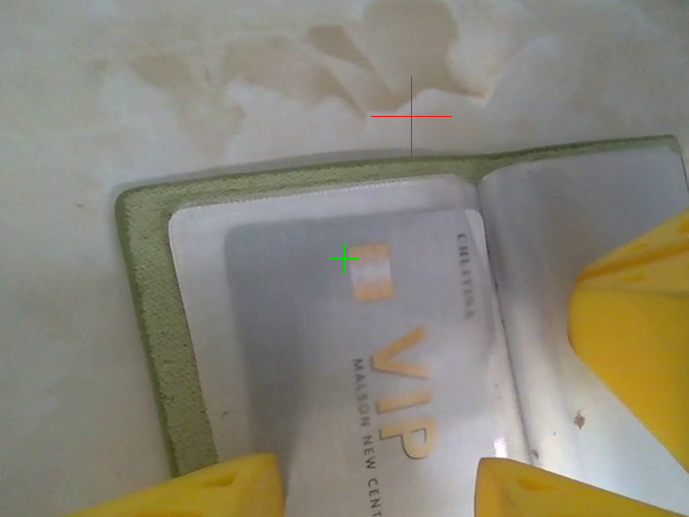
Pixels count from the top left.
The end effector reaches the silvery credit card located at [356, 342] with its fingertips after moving 0.2 inches left, 0.6 inches up and 0.9 inches forward.
